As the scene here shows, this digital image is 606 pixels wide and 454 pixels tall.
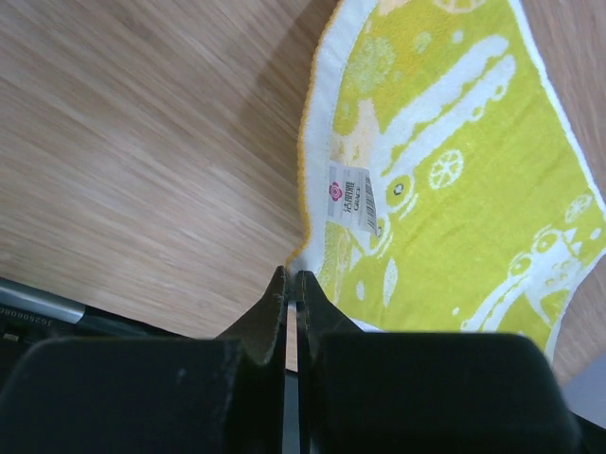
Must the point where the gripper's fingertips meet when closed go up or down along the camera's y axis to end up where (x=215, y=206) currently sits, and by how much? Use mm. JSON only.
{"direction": "up", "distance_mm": 32}

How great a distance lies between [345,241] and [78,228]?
0.177 metres

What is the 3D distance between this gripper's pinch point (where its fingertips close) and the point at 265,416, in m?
0.092

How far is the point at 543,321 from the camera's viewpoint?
19.04 inches

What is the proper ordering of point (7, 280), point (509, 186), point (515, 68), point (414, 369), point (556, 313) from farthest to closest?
point (556, 313), point (509, 186), point (515, 68), point (7, 280), point (414, 369)

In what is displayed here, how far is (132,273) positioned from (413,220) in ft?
0.693

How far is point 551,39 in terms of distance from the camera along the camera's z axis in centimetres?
26.3

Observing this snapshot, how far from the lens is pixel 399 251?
313 millimetres

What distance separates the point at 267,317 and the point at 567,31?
1.021 ft

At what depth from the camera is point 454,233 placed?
1.090ft

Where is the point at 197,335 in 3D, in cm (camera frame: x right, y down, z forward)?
(-8.0, 8.0, 28.0)

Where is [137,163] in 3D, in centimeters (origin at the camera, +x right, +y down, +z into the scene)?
(-8.9, -3.5, 19.8)

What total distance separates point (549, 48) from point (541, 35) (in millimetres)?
16

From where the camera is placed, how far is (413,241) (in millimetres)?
314

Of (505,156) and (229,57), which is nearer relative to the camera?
(229,57)

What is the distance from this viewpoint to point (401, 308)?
35.5cm

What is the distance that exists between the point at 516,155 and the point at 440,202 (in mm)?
79

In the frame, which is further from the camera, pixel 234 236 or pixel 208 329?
pixel 208 329

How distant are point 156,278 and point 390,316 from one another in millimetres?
215

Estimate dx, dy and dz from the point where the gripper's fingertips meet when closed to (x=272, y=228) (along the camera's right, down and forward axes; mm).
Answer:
(-18, -19, 106)

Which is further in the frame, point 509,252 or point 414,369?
point 509,252

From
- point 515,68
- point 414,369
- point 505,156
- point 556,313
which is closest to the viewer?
point 414,369

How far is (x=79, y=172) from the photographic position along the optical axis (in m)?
0.189

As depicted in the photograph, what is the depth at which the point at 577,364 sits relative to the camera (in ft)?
2.238

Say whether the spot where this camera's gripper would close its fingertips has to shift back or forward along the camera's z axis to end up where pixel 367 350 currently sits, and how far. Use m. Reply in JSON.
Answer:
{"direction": "back", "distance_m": 0.116}

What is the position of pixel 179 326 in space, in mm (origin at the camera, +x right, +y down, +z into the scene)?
(-90, 71, 269)

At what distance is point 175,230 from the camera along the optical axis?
0.228 m
